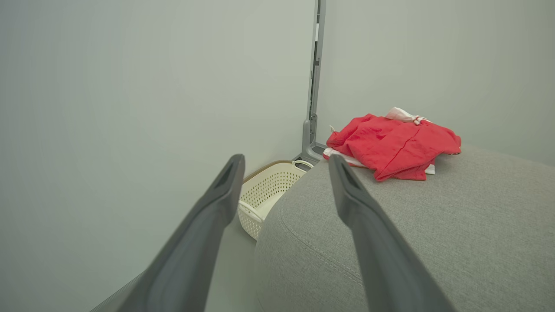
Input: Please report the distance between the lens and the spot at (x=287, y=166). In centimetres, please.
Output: 85.1 centimetres
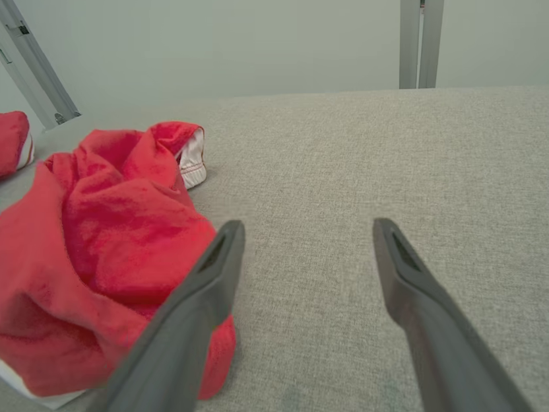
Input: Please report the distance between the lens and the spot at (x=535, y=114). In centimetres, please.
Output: 28.7 centimetres
